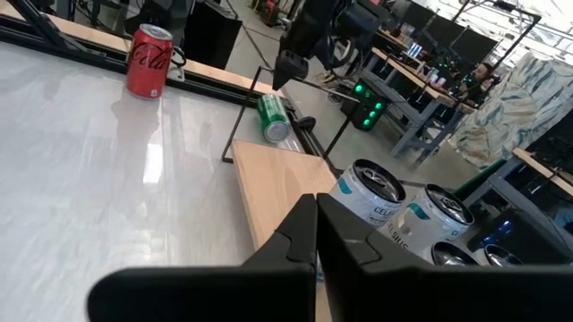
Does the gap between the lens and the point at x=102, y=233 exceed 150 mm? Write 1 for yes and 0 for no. 1
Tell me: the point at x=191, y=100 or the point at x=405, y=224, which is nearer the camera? point at x=405, y=224
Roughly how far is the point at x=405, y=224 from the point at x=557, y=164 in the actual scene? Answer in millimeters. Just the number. 3038
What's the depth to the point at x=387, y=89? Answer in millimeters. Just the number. 3604
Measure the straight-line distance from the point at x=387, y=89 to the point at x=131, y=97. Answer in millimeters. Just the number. 3520
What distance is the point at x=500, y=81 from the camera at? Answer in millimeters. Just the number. 3880
